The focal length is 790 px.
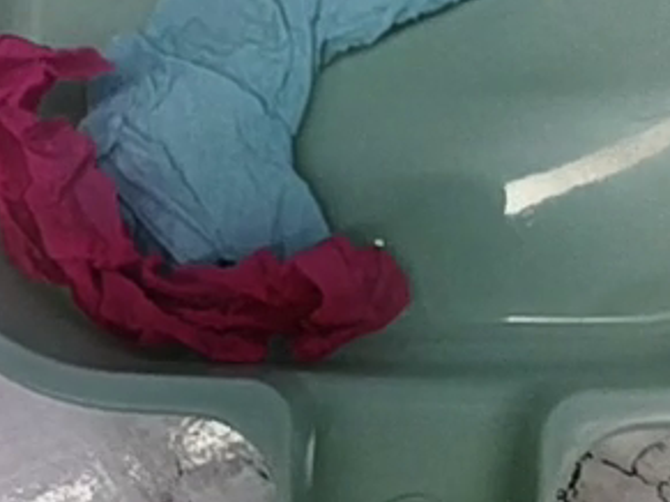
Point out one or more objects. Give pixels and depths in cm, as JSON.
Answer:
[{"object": "blue strip", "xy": [344, 14], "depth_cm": 10.6}]

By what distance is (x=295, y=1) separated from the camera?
0.105m

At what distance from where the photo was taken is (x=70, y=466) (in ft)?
0.400

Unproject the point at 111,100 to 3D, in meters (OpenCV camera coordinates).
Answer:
(-0.031, -0.021, 0.107)

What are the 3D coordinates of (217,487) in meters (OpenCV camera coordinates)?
(-0.018, 0.036, 0.118)

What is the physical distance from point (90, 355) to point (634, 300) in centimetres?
7.0

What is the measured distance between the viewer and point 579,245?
104 mm

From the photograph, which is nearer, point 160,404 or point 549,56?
point 160,404

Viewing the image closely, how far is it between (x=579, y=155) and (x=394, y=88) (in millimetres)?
27

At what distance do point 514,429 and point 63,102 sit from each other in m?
0.078

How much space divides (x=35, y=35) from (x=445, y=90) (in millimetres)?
64

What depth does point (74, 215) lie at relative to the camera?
0.327ft

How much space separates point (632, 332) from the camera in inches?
4.01

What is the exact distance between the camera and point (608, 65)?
0.104 meters

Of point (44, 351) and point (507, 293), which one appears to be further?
point (507, 293)

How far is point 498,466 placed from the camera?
7.9 centimetres

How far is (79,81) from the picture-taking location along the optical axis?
11.2 centimetres
